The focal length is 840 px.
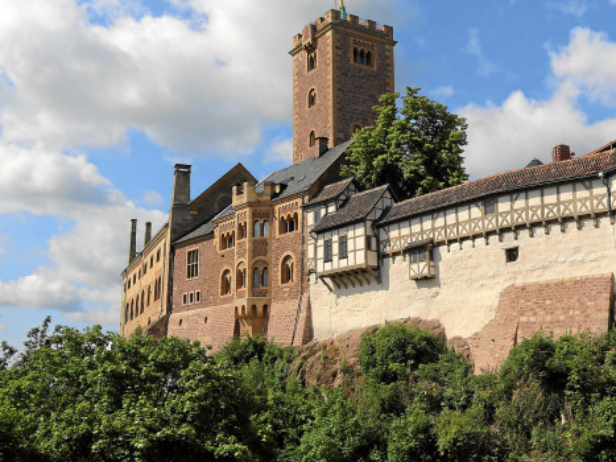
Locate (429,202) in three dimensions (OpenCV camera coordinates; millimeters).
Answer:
(5400, -1264, 37159)

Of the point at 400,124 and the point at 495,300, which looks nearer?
the point at 495,300

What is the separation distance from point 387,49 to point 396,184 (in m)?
18.5

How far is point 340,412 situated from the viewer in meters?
32.6

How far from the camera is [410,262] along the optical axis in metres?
37.3

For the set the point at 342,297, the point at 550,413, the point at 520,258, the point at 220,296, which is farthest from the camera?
the point at 220,296

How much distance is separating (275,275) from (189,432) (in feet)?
89.6

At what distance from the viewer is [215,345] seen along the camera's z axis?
50.8 meters

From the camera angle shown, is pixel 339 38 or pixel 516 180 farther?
pixel 339 38

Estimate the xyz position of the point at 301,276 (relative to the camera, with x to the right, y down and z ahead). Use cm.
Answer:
(-34, 243, 4531)

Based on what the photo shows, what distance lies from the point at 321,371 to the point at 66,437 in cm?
2081

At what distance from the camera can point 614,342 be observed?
27925mm

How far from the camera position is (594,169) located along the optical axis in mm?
30184

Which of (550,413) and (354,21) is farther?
(354,21)

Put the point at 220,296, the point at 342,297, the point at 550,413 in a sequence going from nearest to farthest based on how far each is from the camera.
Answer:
1. the point at 550,413
2. the point at 342,297
3. the point at 220,296

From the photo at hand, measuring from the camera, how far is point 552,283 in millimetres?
30960

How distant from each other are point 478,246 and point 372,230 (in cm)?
672

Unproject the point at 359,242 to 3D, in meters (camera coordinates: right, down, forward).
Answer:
(2.43, 0.52, 39.64)

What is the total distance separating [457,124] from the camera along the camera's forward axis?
46029 mm

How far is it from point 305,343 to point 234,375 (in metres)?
20.3

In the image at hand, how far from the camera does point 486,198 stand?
3384 cm

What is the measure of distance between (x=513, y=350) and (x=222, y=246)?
1006 inches

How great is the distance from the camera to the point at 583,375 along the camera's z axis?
1060 inches
